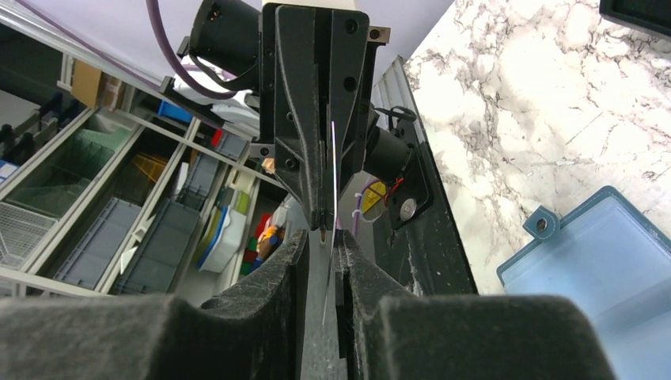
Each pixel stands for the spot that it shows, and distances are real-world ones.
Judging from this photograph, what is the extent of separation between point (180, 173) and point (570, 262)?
2.574 meters

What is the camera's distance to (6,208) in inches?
69.02

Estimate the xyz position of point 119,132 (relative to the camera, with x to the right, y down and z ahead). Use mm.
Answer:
(-1544, -423, 2405)

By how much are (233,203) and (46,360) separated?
8.261ft

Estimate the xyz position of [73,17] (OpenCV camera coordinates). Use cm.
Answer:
(-46.2, -30.5, 59.3)

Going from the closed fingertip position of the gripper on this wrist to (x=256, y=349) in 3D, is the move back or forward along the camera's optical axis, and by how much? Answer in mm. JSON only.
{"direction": "back", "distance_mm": 98}

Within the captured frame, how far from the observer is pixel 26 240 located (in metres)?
1.706

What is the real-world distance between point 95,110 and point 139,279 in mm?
1301

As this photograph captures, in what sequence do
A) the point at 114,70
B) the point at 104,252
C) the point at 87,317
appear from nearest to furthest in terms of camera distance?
the point at 87,317
the point at 114,70
the point at 104,252

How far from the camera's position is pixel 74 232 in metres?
1.837

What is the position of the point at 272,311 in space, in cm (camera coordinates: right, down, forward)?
(-1.2, 2.3, 6.5)

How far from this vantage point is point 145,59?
2.092 ft

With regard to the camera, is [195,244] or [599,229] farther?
[195,244]

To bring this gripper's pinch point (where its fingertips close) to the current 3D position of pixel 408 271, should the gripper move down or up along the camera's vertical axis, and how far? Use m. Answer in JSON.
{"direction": "down", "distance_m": 0.070}

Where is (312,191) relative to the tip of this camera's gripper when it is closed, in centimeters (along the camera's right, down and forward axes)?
(-0.6, -1.9, 1.5)

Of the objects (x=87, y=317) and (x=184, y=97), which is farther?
(x=184, y=97)

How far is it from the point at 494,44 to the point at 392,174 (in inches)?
7.93

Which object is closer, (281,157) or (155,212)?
(281,157)

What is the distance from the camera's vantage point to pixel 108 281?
1.758m

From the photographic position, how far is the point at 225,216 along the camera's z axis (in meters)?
2.268

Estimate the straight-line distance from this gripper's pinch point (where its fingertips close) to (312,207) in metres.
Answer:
0.017

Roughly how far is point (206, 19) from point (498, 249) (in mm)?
297

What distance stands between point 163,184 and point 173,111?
21.75 inches

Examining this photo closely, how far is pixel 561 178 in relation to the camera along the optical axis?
269 mm

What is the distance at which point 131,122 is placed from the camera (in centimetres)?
241.8

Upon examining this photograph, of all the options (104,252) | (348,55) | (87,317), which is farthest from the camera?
(104,252)

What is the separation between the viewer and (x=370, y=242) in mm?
479
